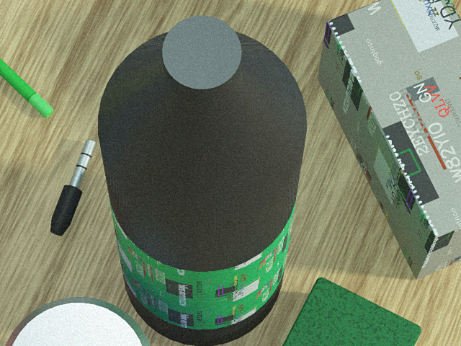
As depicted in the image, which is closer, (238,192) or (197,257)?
(238,192)

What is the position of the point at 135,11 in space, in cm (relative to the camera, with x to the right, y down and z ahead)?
(-5.4, -9.3, 100.1)

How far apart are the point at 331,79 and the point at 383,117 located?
6.9 centimetres

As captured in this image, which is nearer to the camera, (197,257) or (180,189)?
(180,189)

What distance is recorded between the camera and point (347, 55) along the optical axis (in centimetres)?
90.5

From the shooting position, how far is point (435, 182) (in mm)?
884

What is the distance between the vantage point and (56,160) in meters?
0.973

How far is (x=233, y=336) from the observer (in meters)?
0.933

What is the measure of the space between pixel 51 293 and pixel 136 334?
0.130 meters

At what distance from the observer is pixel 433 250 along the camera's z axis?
901 mm

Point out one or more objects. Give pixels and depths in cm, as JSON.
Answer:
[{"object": "plug", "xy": [71, 192], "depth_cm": 95.5}]

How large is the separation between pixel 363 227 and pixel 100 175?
14.8 cm

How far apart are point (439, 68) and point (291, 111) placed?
0.662ft

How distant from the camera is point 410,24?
91.1 centimetres

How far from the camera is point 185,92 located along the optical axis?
66.1 centimetres

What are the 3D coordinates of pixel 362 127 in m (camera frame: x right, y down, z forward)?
(0.070, -0.024, 0.929)

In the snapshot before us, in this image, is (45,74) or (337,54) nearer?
(337,54)

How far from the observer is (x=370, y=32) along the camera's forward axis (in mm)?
909
